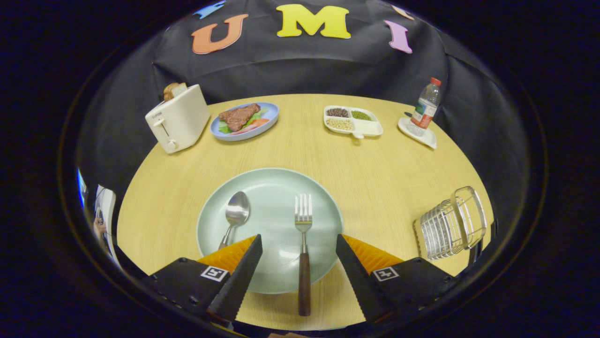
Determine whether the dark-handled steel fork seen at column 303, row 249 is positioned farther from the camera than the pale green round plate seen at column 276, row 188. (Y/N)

N

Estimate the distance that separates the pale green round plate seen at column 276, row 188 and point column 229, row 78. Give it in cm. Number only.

71.6

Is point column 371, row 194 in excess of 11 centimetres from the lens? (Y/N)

Y

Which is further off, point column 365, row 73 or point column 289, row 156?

point column 365, row 73

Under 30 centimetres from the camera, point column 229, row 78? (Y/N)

N

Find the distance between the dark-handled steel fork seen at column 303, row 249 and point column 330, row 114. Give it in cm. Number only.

40.3

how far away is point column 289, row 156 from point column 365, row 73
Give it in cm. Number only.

70.2

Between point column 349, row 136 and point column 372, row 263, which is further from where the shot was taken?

point column 349, row 136

